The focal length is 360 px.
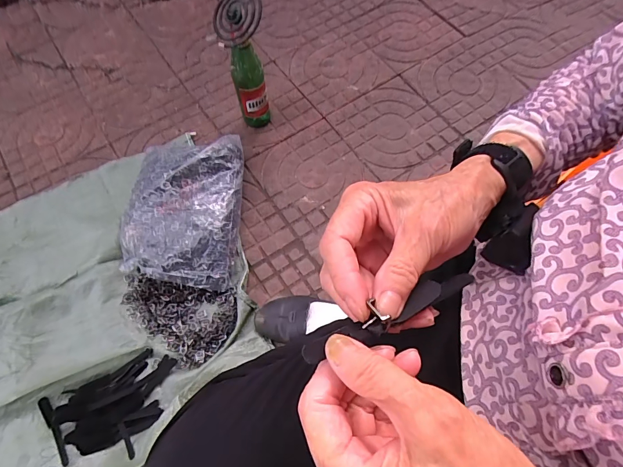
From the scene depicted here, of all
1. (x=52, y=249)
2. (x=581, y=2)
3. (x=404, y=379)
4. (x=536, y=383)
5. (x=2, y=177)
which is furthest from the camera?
(x=581, y=2)

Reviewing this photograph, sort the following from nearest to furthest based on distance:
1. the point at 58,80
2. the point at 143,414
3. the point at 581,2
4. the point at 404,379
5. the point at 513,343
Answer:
the point at 404,379
the point at 513,343
the point at 143,414
the point at 58,80
the point at 581,2

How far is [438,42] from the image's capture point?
1037 millimetres

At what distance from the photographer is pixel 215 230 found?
0.718 meters

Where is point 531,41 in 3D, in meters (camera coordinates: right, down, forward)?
(0.634, -0.555, 1.062)

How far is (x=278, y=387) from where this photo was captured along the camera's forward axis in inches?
11.92

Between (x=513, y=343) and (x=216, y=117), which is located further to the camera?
(x=216, y=117)

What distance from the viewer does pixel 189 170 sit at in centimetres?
77.0

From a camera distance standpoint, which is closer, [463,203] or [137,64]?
[463,203]

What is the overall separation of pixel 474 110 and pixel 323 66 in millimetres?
418

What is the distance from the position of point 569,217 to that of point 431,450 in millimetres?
173

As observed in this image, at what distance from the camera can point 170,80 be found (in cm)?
93.7

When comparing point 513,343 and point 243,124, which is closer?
point 513,343

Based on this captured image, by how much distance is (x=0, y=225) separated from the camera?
761 mm

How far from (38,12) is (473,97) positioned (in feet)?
4.154

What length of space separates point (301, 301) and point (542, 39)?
1038mm

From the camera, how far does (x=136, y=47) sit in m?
0.971

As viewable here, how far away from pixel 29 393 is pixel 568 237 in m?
0.817

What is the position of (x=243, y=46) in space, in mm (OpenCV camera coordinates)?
(-134, -365, 696)

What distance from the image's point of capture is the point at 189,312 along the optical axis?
0.705 meters

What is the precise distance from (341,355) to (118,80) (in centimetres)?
103.6

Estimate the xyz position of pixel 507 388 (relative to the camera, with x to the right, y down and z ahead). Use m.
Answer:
(0.126, 0.100, 0.234)

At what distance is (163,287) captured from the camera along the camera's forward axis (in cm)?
70.4
